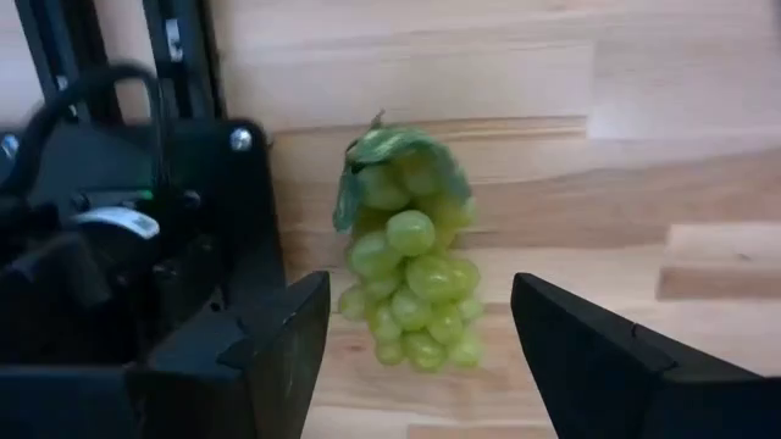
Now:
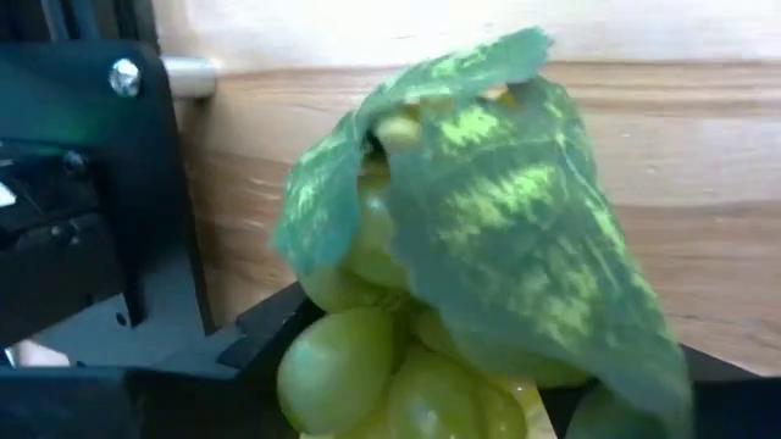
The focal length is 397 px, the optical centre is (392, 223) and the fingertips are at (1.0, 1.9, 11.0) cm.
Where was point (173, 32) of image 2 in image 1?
[238, 106]
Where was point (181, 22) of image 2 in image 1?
[244, 100]
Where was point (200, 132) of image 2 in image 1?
[269, 169]
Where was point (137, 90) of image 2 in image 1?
[249, 147]
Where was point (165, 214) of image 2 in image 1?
[258, 224]
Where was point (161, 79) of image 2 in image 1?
[262, 139]
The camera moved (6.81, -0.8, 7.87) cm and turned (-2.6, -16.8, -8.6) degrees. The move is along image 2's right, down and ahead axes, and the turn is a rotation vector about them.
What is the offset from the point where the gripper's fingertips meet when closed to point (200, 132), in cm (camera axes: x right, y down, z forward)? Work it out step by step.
In image 1: (269, 169)
Lens distortion: small
With the camera's turn undone = (269, 169) rotated by (2.6, 16.8, 8.6) degrees = (399, 144)
Shift in x = 399 - 200 = 199 px
Pixels from centre = 399 - 392 = 7 px
Depth = (focal length * move right - pixels from centre * move ahead) / shift = (397 * 6.81 - 7 * 7.87) / 199 = (2703.57 - 55.09) / 199 = 2648.48 / 199 = 13.3 cm
Right of the camera = (x - centre x) * depth / focal length = (200 - 392) * 13.3 / 397 = -6.4 cm
Down from the camera = (y - centre y) * depth / focal length = (132 - 223) * 13.3 / 397 = -3.0 cm
From the fingertips = (right, down, depth) - fingertips = (-6.4, -3.0, 13.3) - (1.0, 1.9, 11.0) = (-7.4, -4.9, 2.3) cm
Between the fingers? no
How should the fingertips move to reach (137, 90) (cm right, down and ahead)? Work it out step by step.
In image 1: (249, 147)
Lens distortion: small
With the camera's turn undone = (249, 147) rotated by (2.6, 16.8, 8.6) degrees = (383, 122)
Shift in x = 383 - 137 = 246 px
Pixels from centre = 383 - 392 = -9 px
Depth = (focal length * move right - pixels from centre * move ahead) / shift = (397 * 6.81 - (-9) * 7.87) / 246 = (2703.57 - (-70.83)) / 246 = 2774.4 / 246 = 11.3 cm
Right of the camera = (x - centre x) * depth / focal length = (137 - 392) * 11.3 / 397 = -7.3 cm
Down from the camera = (y - centre y) * depth / focal length = (90 - 223) * 11.3 / 397 = -3.8 cm
From the fingertips = (right, down, depth) - fingertips = (-7.3, -3.8, 11.3) - (1.0, 1.9, 11.0) = (-8.3, -5.7, 0.3) cm
Between the fingers? no
